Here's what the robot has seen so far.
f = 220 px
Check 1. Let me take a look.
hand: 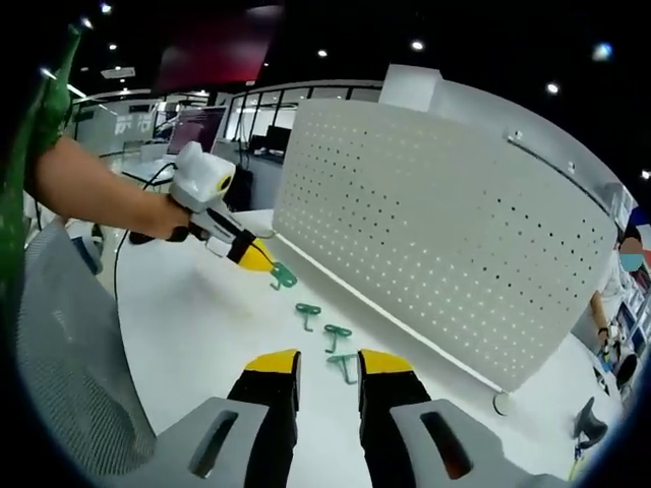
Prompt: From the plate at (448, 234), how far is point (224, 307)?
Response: 0.371 meters

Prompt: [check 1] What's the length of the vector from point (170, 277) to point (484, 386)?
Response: 0.621 meters

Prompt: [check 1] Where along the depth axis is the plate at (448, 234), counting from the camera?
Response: 0.297 meters

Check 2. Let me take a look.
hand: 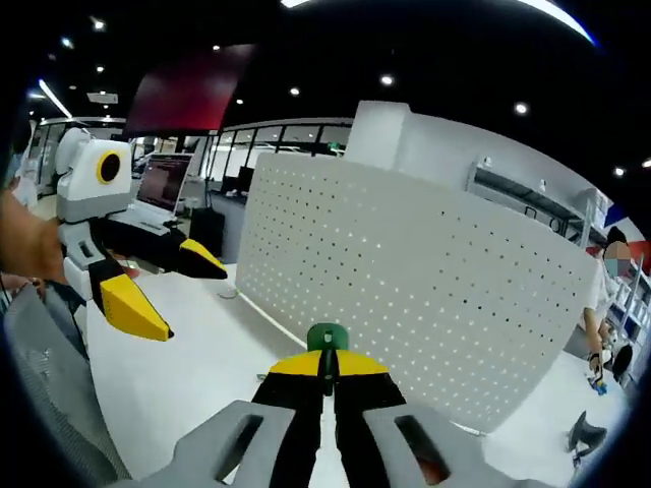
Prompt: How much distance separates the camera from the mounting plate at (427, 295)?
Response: 0.283 meters

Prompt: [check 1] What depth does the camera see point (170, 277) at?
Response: 0.317 meters

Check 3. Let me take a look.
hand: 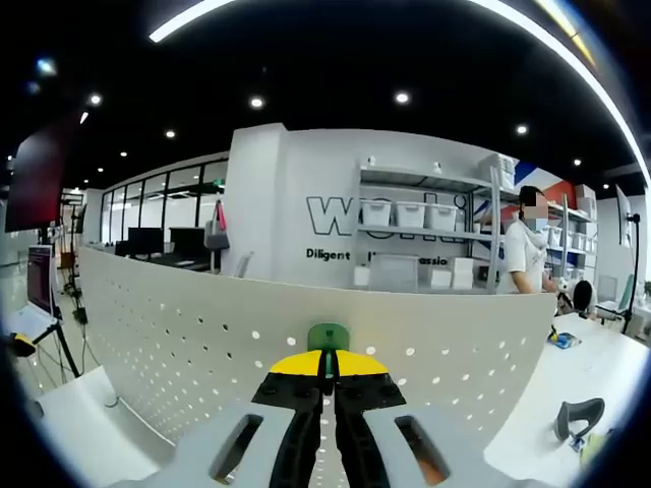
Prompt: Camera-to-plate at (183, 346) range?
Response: 0.149 meters

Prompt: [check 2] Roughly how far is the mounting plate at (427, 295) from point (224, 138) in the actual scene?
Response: 6.792 meters

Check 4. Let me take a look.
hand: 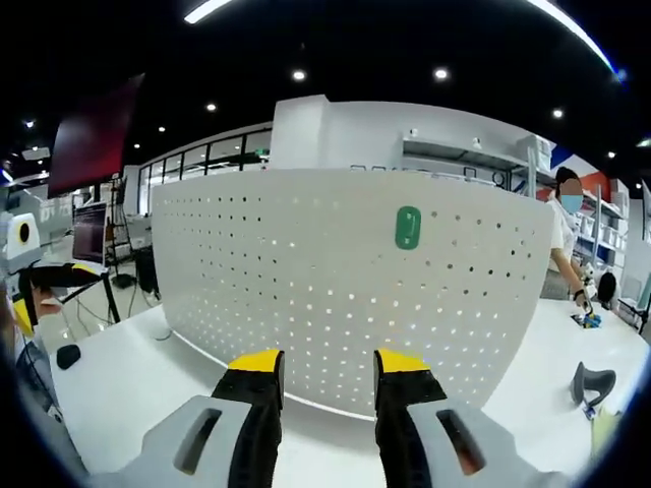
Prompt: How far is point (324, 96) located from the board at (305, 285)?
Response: 2.881 meters

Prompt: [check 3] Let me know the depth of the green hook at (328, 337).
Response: 0.121 meters

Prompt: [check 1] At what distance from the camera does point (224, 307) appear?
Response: 0.307 meters

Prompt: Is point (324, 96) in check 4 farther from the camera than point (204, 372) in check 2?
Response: Yes

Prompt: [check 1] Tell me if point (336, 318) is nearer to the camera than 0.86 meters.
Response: Yes

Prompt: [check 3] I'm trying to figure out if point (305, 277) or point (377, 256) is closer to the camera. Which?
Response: Point (377, 256)

